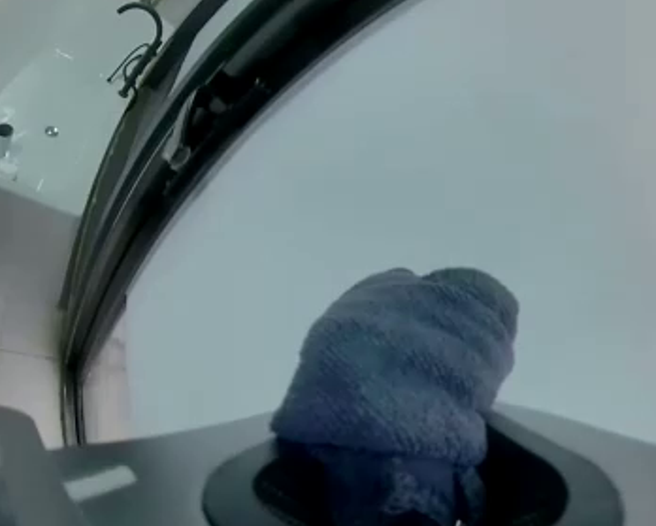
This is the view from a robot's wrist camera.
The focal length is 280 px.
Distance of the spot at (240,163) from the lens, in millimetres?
The depth is 291 millimeters.

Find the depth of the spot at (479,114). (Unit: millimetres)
123 millimeters or so.

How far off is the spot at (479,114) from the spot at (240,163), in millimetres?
Somewhere around 238 millimeters.

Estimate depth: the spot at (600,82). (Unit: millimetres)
80 millimeters, roughly.

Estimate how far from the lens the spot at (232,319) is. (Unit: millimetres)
Approximately 227 millimeters.

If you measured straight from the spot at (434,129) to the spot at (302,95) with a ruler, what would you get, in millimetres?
About 159 millimeters apart.

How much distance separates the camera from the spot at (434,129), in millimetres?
About 141 millimeters from the camera.

